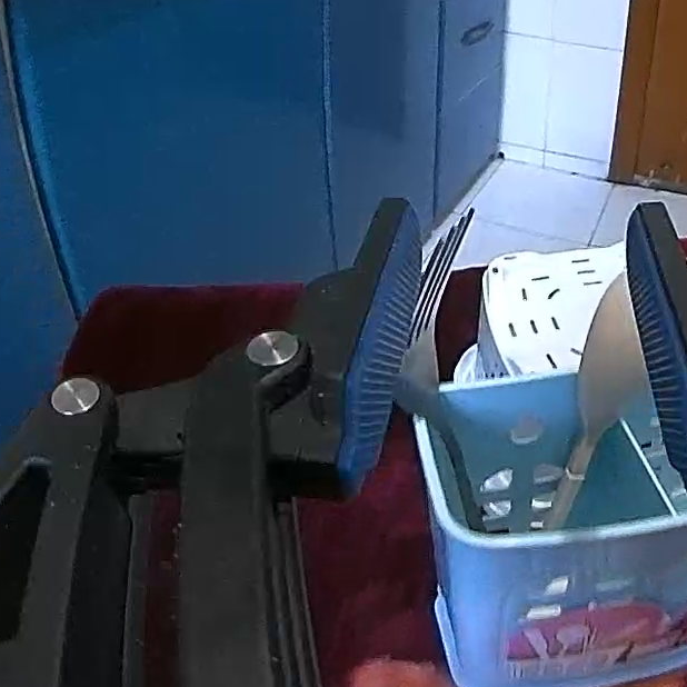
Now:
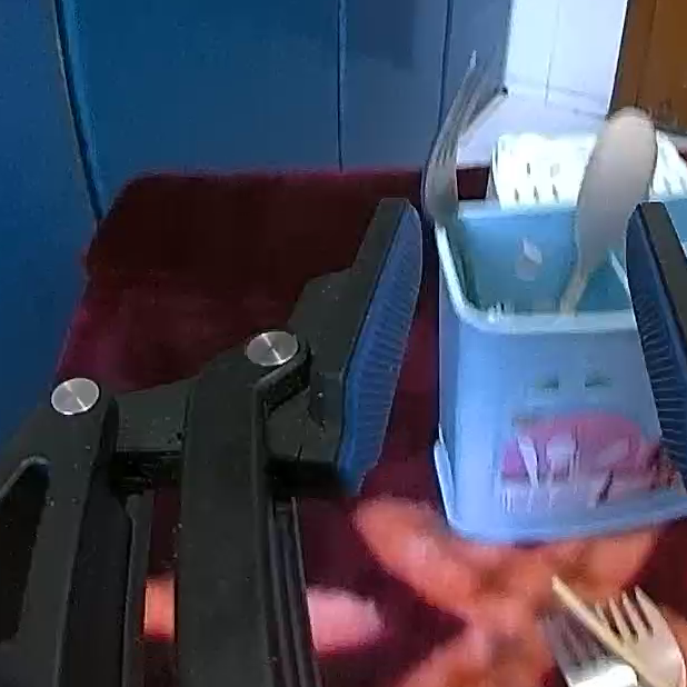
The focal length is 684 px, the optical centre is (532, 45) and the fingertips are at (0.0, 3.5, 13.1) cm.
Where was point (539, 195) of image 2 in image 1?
[536, 328]
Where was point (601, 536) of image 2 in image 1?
out of view
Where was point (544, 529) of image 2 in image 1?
out of view
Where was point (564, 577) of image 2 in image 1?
out of view
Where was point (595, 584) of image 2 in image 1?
out of view
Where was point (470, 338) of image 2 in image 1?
[463, 551]
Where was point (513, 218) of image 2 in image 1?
[504, 389]
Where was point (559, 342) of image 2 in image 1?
[567, 550]
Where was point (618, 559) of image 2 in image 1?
out of view
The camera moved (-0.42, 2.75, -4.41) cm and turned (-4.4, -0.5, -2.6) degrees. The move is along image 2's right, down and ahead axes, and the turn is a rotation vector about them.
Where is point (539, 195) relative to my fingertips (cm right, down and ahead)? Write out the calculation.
Match in image 1: (536, 328)
Lens distortion: too large to triangulate
Depth by eye ~ 34.5 cm
Right of the camera = (x - centre x) * depth / focal length = (539 - 532) * 34.5 / 684 = 0.4 cm
Down from the camera = (y - centre y) * depth / focal length = (195 - 45) * 34.5 / 684 = 7.6 cm
Offset = (right, down, depth) - fingertips = (0.4, 7.6, 34.5) - (0.0, 3.5, 13.1) = (0.4, 4.1, 21.4) cm
Between the fingers? no
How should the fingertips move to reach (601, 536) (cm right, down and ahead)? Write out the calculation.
Match in image 1: out of view, so can't triangulate
Depth by eye ~ 23.8 cm
Right of the camera ~ 3.0 cm
Down from the camera ~ 21.2 cm
Offset = (right, down, depth) - fingertips = (3.0, 21.2, 23.8) - (0.0, 3.5, 13.1) = (3.0, 17.7, 10.7) cm
Between the fingers? no
